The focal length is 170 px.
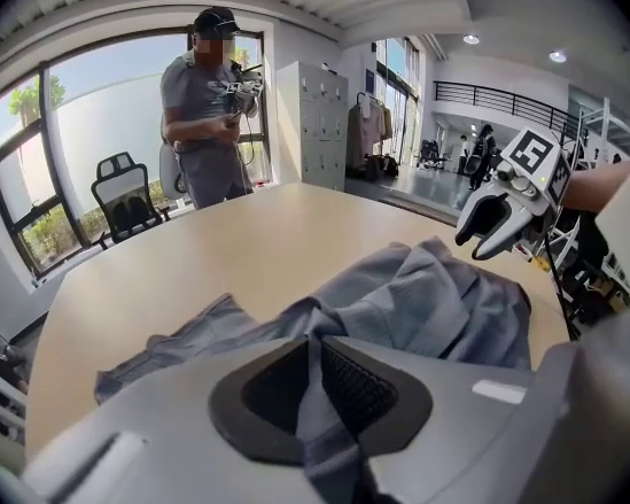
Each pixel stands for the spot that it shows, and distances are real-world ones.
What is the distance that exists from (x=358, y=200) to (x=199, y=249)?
1.656ft

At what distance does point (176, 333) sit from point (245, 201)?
51.3 centimetres

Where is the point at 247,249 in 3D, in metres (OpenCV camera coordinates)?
(-0.136, -0.005, 0.334)

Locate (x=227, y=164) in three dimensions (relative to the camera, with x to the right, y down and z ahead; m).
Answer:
(-0.517, -0.522, 0.902)

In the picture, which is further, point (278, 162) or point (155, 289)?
point (278, 162)

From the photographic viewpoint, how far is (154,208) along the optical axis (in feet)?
3.843

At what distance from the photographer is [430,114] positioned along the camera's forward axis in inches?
183.82

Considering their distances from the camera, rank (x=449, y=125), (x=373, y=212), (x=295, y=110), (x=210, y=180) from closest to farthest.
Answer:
1. (x=373, y=212)
2. (x=210, y=180)
3. (x=295, y=110)
4. (x=449, y=125)

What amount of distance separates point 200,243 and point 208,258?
77mm

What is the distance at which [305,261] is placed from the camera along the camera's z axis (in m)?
0.304

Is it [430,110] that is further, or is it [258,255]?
[430,110]

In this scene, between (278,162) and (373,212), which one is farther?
(278,162)

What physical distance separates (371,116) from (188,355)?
12.027 ft

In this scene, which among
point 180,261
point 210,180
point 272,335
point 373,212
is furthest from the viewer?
point 210,180

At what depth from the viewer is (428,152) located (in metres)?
5.059

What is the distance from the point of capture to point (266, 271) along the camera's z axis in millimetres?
282

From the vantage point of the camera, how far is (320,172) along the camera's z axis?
2149 mm

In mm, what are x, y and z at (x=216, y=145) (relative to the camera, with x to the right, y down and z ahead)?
(-550, -602, 801)

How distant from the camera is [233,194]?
3.464 feet

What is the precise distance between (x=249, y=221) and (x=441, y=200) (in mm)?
2879

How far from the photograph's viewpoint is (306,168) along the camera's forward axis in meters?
1.968

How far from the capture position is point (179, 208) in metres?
1.716

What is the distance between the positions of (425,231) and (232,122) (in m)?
0.902
